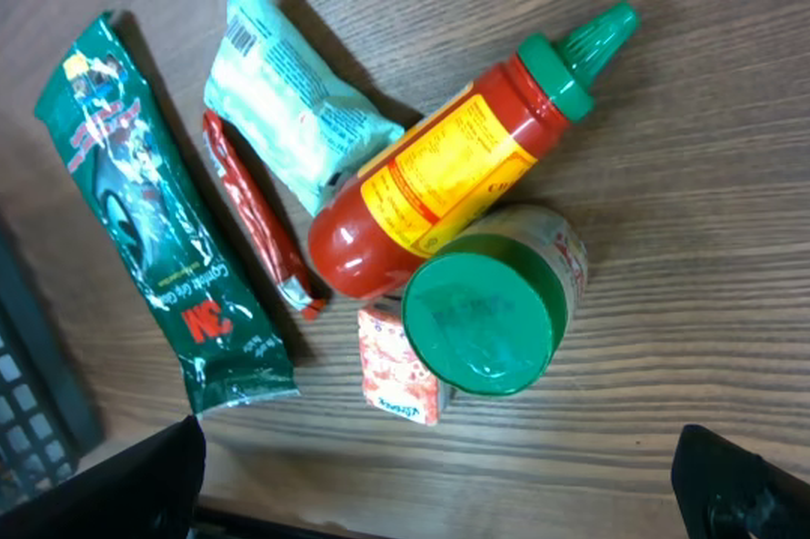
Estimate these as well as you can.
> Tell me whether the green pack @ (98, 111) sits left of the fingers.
Yep
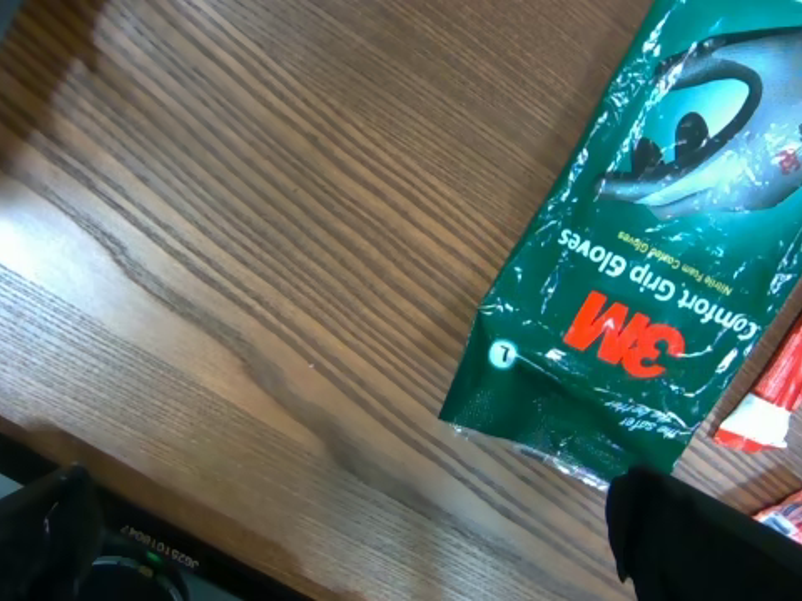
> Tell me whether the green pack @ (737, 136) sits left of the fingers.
Nope
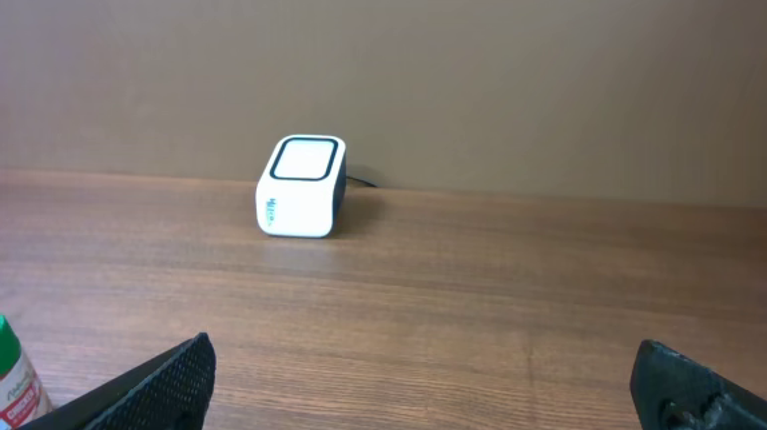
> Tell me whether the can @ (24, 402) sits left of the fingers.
Yep
